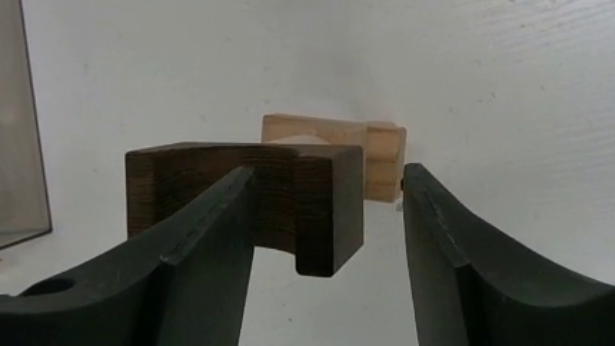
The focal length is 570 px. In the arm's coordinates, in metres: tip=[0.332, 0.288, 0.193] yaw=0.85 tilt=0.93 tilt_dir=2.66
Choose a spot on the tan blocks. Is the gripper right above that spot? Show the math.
Tan blocks: at (382, 163)
Where the gripper would land: (329, 177)
Offset right in the image ≈ -0.007 m (as if seen from straight overhead; perspective puts the point's pixel right of the landing spot)
Offset up in the image ≈ -0.003 m
Image right, in the arm's axes = (cos(yaw), sin(yaw)) = (cos(0.85), sin(0.85)) = (0.660, 0.751)
Image up, in the arm's axes = (-sin(yaw), cos(yaw)) = (-0.751, 0.660)
Move = offset right × image right + offset up × image up = -0.007 × (0.660, 0.751) + (-0.003) × (-0.751, 0.660) = (-0.002, -0.007) m
New position = tip + move = (0.332, 0.288) + (-0.002, -0.007) = (0.330, 0.281) m
Length of the move = √((-0.002)² + (-0.007)²) = 0.007 m
Lined up (within 0.02 m)? 0.007 < 0.02, so yes
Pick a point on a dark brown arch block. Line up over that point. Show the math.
Dark brown arch block: at (276, 193)
Where the gripper would land: (329, 177)
Offset right in the image ≈ -0.012 m
Offset up in the image ≈ -0.004 m
Image right, in the arm's axes = (cos(yaw), sin(yaw)) = (cos(0.85), sin(0.85)) = (0.660, 0.751)
Image up, in the arm's axes = (-sin(yaw), cos(yaw)) = (-0.751, 0.660)
Move = offset right × image right + offset up × image up = -0.012 × (0.660, 0.751) + (-0.004) × (-0.751, 0.660) = (-0.005, -0.012) m
New position = tip + move = (0.332, 0.288) + (-0.005, -0.012) = (0.327, 0.276) m
Length of the move = √((-0.005)² + (-0.012)²) = 0.013 m
Lined up to begin with (within 0.02 m)? 0.013 < 0.02, so yes
